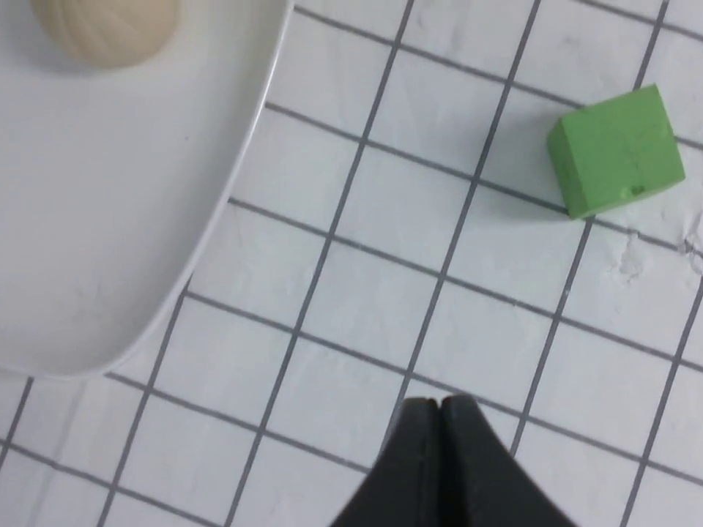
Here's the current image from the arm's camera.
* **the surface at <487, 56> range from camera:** 0.260 metres
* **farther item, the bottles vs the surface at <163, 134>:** not in view
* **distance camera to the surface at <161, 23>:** 0.256 metres
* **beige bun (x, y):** <109, 28>
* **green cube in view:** true
